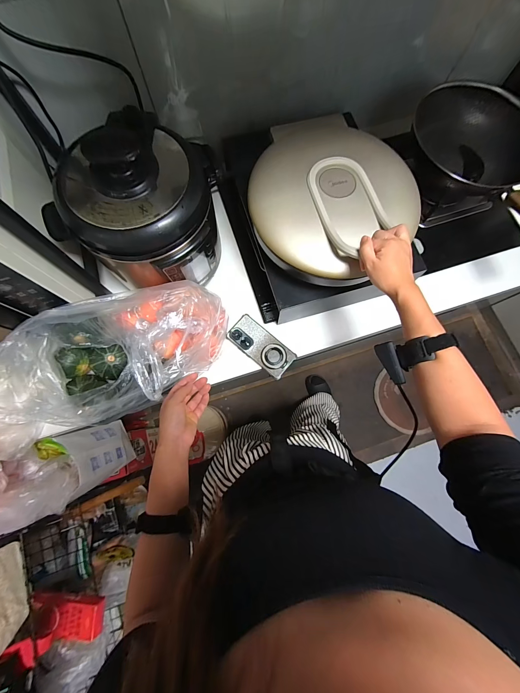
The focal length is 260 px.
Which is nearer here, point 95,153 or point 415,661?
point 415,661

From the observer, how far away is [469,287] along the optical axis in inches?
27.66

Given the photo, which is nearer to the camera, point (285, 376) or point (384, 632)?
point (384, 632)

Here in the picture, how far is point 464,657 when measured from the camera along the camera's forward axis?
0.449 feet

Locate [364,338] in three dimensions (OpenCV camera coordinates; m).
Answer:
(0.252, -0.019, 0.631)

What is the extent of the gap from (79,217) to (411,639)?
0.598 metres

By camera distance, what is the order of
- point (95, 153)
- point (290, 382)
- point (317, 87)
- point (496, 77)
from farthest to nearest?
1. point (290, 382)
2. point (496, 77)
3. point (317, 87)
4. point (95, 153)

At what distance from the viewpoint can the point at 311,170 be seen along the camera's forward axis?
50.3 cm

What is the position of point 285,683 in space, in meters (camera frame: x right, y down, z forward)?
(0.013, 0.178, 0.138)

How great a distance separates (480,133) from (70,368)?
1111mm

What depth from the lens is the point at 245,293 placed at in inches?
26.34

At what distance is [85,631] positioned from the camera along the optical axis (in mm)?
569

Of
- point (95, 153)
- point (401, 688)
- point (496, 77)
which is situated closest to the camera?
point (401, 688)

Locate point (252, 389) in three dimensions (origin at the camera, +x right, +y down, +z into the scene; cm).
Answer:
(-3.7, 22.3, 135.5)

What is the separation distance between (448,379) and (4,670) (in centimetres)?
85.2

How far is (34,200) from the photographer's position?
0.491 metres

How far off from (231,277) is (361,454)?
1149mm

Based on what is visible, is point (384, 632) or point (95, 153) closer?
point (384, 632)

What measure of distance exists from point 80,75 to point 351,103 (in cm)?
61.0

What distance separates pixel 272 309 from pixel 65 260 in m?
0.425

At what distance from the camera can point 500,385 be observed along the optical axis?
1.430m

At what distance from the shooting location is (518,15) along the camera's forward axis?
699mm

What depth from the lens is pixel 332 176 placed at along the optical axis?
502mm
